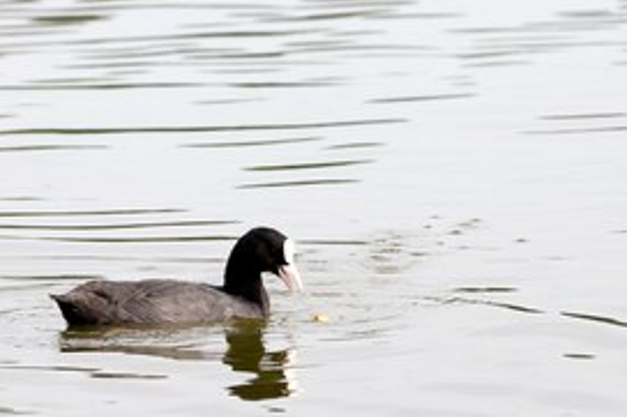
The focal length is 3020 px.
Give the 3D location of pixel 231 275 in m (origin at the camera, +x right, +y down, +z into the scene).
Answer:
(-0.53, 0.43, 19.38)

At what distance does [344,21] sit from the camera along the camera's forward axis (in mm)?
33074

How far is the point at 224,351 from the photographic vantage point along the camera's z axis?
18608mm

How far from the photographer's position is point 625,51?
3045cm

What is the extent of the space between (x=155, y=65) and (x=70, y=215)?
297 inches

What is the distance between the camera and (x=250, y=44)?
103ft

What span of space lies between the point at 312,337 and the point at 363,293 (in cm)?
128

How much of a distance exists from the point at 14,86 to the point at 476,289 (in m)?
10.7

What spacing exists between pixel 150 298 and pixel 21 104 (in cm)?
1024

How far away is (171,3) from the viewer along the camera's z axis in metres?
34.5

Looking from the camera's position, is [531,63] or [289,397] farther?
[531,63]

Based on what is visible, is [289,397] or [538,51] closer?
[289,397]

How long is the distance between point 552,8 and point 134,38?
15.5ft

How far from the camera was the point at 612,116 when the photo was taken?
2702 centimetres

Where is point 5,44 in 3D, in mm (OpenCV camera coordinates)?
(-3279, -1744, 32147)

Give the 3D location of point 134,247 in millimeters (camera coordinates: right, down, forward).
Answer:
(-1283, 281, 21655)

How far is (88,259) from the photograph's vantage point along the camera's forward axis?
21.2 meters

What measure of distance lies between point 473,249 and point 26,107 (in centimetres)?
828

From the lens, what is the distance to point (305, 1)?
114 ft

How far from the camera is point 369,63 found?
99.2 ft
